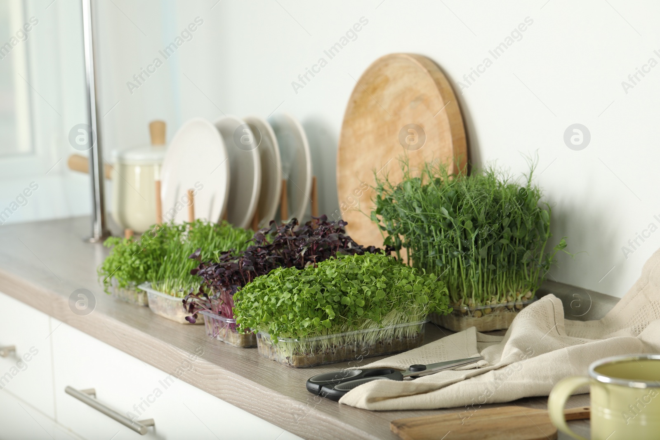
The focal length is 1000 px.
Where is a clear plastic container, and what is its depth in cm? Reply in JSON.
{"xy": [342, 345], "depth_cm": 109.2}
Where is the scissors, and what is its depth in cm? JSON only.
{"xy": [366, 375], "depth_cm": 103.3}
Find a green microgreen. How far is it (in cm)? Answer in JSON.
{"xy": [338, 296], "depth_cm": 106.5}
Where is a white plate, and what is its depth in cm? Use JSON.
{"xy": [241, 170], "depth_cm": 159.1}
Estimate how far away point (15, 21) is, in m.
1.921
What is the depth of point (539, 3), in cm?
120.6
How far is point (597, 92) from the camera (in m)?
1.163
